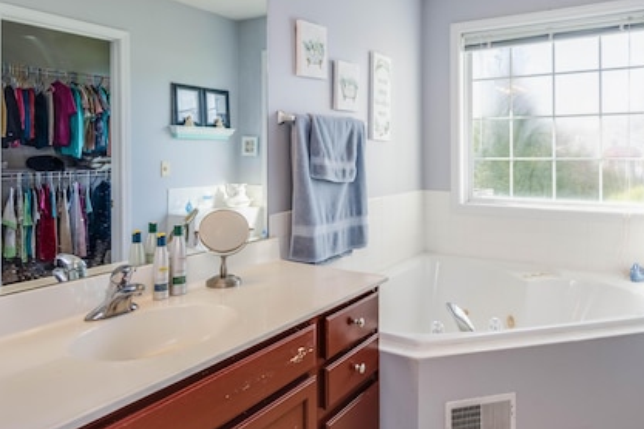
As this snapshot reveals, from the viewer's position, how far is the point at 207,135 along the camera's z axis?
2.00m

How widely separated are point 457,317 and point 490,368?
671 millimetres

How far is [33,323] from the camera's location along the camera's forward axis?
1.48 meters

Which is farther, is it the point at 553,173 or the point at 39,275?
the point at 553,173

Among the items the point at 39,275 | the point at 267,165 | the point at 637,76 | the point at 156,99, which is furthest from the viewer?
the point at 637,76

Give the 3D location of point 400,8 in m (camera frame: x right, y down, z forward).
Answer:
(0.49, -1.26, 3.19)

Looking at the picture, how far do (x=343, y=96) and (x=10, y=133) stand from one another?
156 cm

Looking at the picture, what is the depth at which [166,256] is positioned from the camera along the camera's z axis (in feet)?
5.67

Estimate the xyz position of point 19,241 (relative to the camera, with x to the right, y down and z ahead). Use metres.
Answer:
(-0.78, 0.07, 1.49)

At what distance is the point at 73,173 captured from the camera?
1595 millimetres

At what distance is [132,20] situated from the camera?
175cm

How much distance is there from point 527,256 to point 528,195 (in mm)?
395

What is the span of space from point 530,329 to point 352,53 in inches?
64.3

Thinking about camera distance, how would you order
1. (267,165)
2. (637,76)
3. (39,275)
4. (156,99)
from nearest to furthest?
(39,275) → (156,99) → (267,165) → (637,76)

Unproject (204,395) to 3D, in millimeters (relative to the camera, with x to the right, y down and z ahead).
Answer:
(-254, 401, 1219)

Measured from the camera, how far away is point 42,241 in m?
1.53

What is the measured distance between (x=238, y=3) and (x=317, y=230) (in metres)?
0.97

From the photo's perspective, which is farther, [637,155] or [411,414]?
[637,155]

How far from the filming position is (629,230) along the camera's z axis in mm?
2805

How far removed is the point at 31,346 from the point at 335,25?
6.33 ft

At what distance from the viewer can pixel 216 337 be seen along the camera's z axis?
1.34 metres

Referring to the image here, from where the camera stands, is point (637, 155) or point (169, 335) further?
point (637, 155)

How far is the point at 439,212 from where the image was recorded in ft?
11.4
